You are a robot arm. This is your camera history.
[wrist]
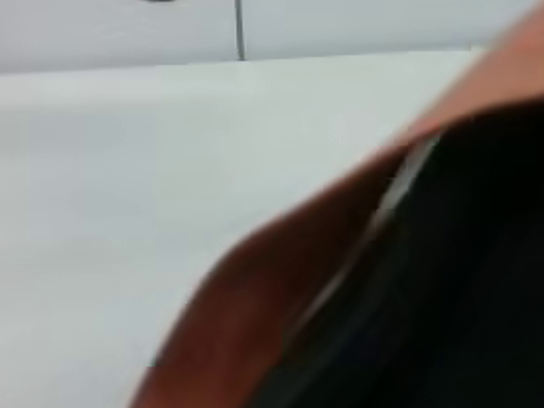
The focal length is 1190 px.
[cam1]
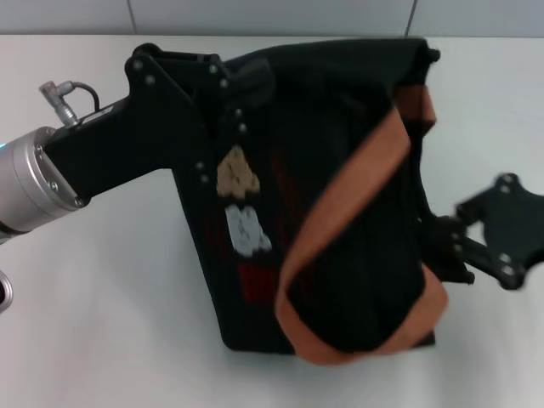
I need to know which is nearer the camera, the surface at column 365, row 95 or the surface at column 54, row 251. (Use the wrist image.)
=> The surface at column 54, row 251
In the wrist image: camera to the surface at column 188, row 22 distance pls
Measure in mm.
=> 864 mm
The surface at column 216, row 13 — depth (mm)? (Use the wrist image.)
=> 864 mm
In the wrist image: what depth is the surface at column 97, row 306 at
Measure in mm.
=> 579 mm
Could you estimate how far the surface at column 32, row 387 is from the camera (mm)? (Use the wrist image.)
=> 524 mm
